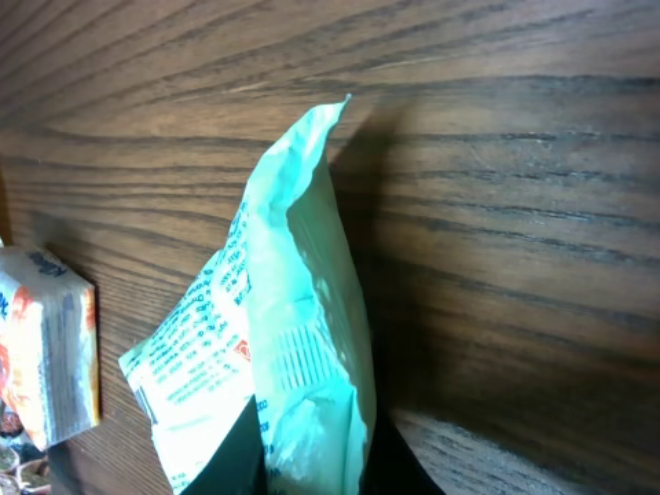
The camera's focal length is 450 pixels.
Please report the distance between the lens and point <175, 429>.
around 11.7 cm

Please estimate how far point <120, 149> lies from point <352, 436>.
around 12.0 cm

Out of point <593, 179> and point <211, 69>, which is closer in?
point <593, 179>

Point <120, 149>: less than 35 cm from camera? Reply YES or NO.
YES

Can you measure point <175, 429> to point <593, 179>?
around 11.1 cm

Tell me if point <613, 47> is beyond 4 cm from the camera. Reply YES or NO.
YES

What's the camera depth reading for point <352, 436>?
around 7.1 cm

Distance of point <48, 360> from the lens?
around 17.1 cm

